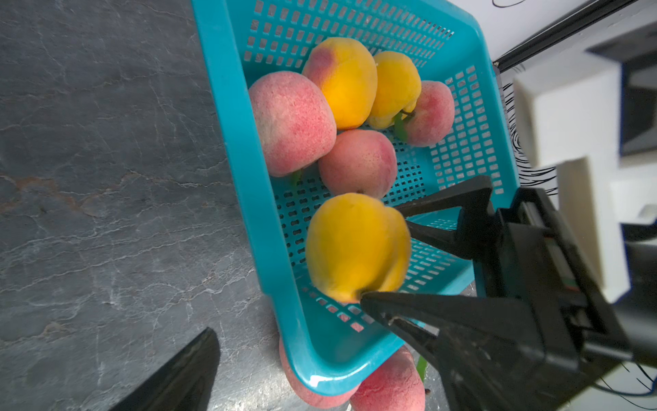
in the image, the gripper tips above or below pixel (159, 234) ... below
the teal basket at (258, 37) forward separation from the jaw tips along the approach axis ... 17.5 cm
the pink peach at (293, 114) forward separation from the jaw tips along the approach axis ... 10.4 cm
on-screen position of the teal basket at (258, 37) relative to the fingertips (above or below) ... above
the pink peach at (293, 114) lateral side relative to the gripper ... left
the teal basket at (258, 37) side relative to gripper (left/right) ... left
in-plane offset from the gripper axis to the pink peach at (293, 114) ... left 2.3 cm, up 7.0 cm
